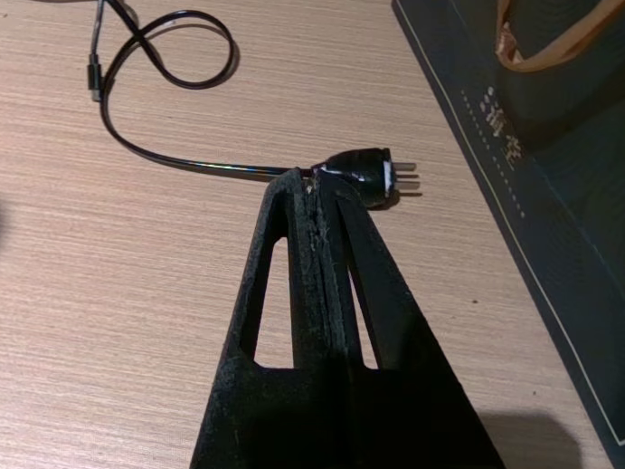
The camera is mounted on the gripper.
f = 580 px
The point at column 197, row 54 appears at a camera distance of 39.2 centimetres.
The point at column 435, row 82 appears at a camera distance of 38.8 centimetres.
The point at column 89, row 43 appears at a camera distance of 38.6 centimetres.
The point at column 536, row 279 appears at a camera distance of 32.1 centimetres.
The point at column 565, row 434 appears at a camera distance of 29.1 centimetres.
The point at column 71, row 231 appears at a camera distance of 31.2 centimetres.
